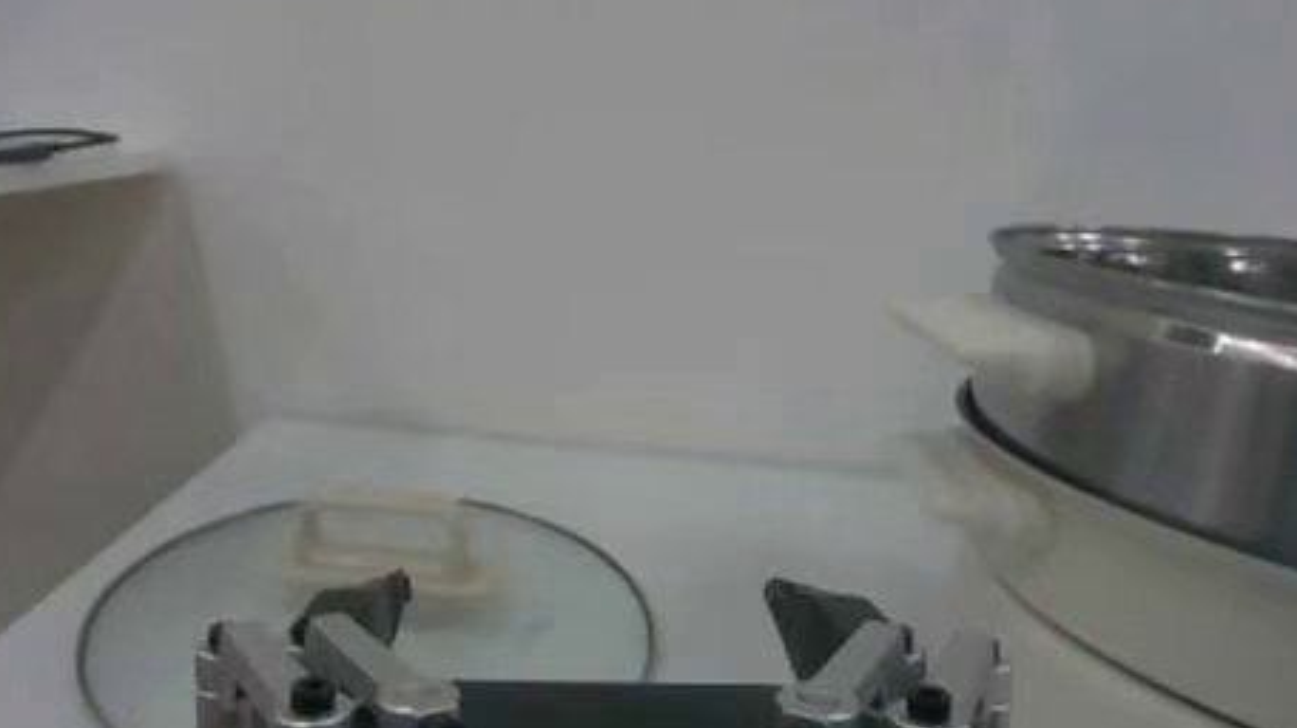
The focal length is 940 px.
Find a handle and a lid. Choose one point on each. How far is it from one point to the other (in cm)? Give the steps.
Handle: pixel (1025, 351), depth: about 31.3 cm
Lid: pixel (527, 609), depth: about 49.8 cm
Offset across the image: about 22.0 cm
Depth offset = 49.8 - 31.3 = 18.5 cm
Distance = sqrt(offset across the image^2 + depth offset^2) = sqrt(22.0^2 + 18.5^2) = 28.7 cm
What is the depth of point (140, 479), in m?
0.790
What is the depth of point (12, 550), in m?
0.819
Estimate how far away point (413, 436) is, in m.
0.730
